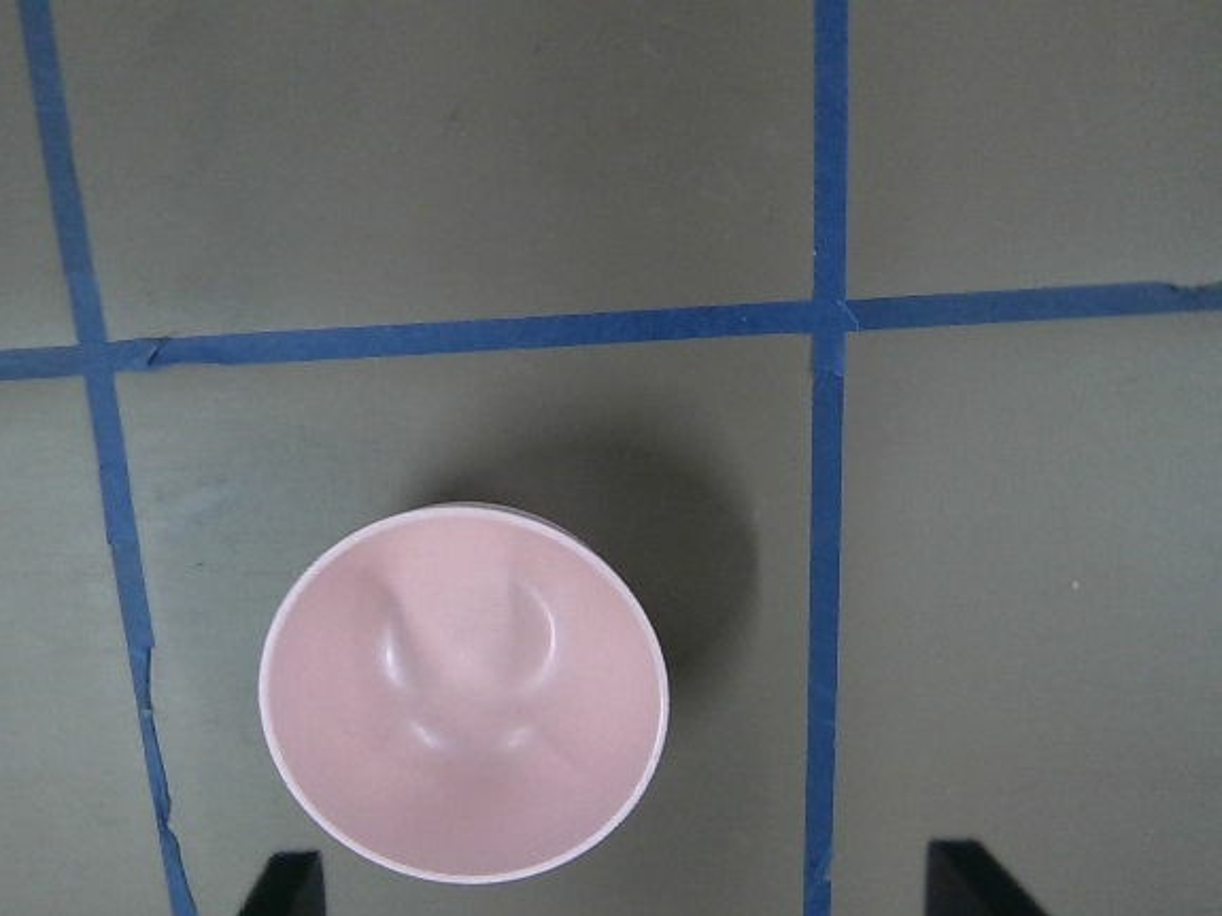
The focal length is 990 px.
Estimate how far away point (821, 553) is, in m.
0.334
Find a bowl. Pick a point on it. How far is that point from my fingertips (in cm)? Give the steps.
Where the fingertips would meet: pixel (619, 868), depth: about 16.0 cm
Bowl: pixel (464, 685), depth: about 34.7 cm
Forward = object depth - fingertip depth = 34.7 - 16.0 = 18.7 cm
Right of the fingertips: about -4.0 cm
Down from the fingertips: about 0.3 cm
Total distance = sqrt(forward^2 + right^2 + down^2) = sqrt(18.7^2 + (-4.0)^2 + 0.3^2) = 19.1 cm
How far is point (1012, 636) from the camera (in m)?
0.340
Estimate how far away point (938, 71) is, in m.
0.291
